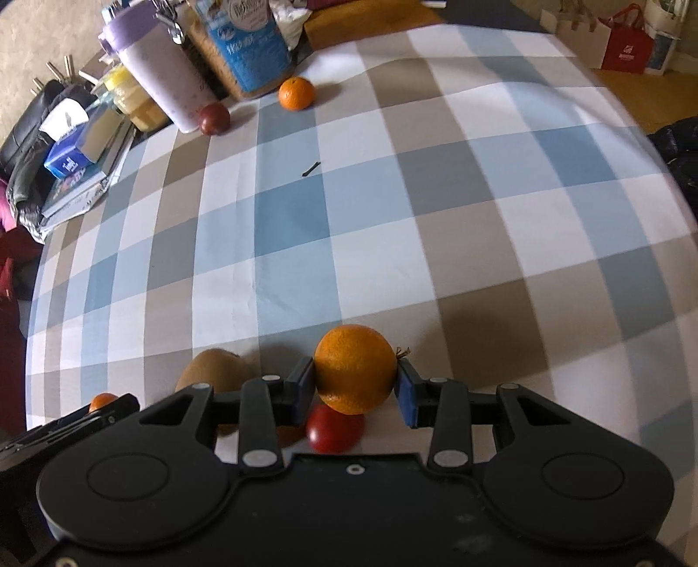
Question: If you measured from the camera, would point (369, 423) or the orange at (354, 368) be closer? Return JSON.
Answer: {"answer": "orange at (354, 368)"}

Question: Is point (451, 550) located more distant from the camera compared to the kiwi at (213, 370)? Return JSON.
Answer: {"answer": false}

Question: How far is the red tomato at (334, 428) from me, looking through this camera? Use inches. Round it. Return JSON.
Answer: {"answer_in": 7}

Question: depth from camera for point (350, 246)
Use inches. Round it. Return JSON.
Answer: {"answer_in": 9}

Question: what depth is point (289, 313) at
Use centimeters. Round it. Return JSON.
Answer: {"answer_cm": 23}

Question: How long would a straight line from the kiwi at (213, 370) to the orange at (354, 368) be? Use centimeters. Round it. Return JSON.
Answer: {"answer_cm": 11}

